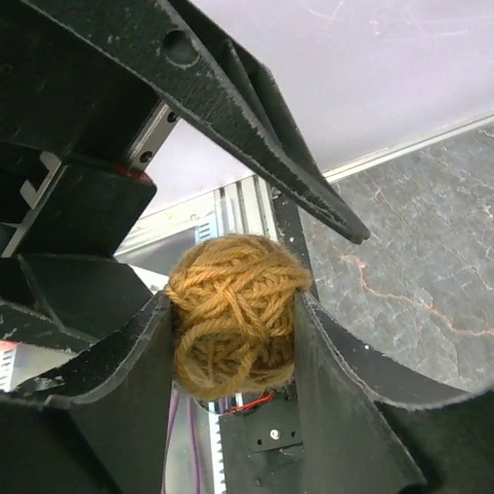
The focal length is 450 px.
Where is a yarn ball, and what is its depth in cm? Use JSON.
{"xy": [237, 277], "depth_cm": 13.6}
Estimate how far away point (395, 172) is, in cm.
62.0
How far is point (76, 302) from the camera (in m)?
0.153
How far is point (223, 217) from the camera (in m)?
0.702
